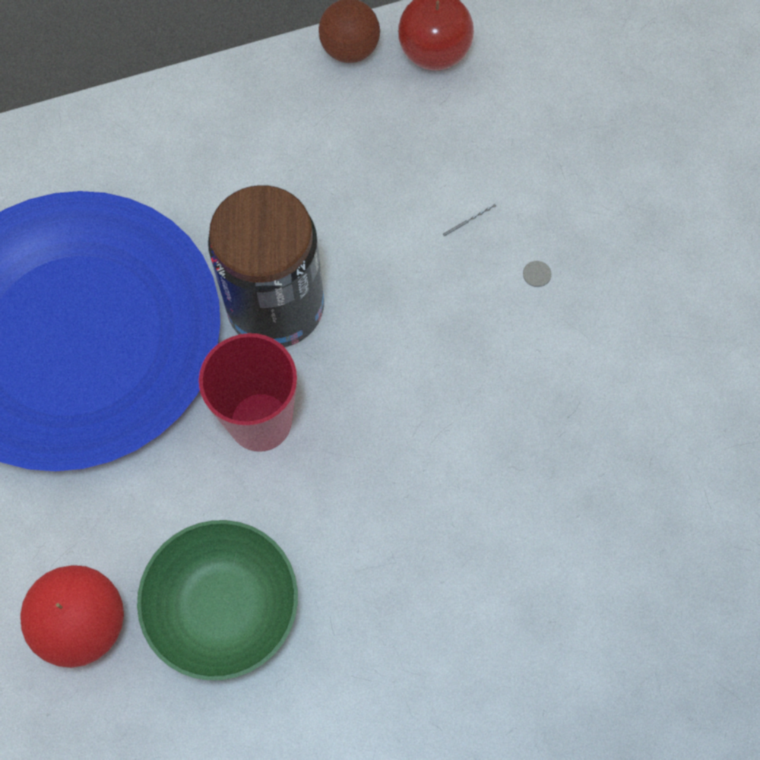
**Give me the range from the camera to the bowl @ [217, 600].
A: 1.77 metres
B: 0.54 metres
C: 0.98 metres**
C

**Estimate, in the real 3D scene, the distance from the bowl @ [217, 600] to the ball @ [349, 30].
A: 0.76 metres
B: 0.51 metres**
B

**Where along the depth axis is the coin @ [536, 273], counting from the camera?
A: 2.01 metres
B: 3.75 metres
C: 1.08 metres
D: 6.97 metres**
C

